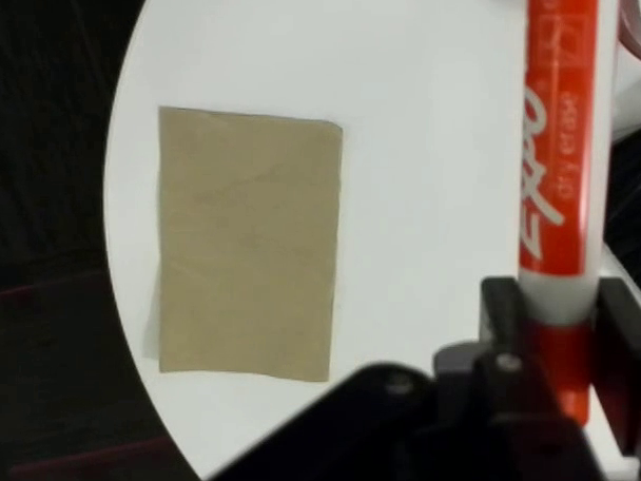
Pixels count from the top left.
Between the point at 578,140 and the point at 143,304, which is nearer the lens?
[1] the point at 143,304 [2] the point at 578,140
Answer:
[2] the point at 578,140
Depth reading at the marker at 561,106?
[1] 64 millimeters [2] 138 millimeters
Answer:
[2] 138 millimeters
What distance is the point at 565,49 from the camera at?
[1] 135 millimeters [2] 325 millimeters [3] 210 millimeters
Answer:
[1] 135 millimeters
Say how far the marker at 561,106 is from the point at 565,49.
Answer:
10 millimeters
does the point at 122,127 sit further than 180 millimeters away from the lens
[1] Yes [2] No
Answer:
[1] Yes
